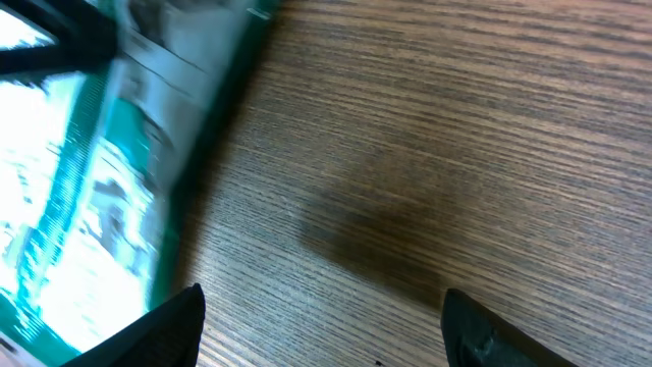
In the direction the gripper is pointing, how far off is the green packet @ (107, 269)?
I'd say 52 millimetres.

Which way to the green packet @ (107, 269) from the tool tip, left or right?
That's left.

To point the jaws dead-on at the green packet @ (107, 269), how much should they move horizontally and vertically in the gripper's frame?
Go 102 millimetres to the left and 31 millimetres down.

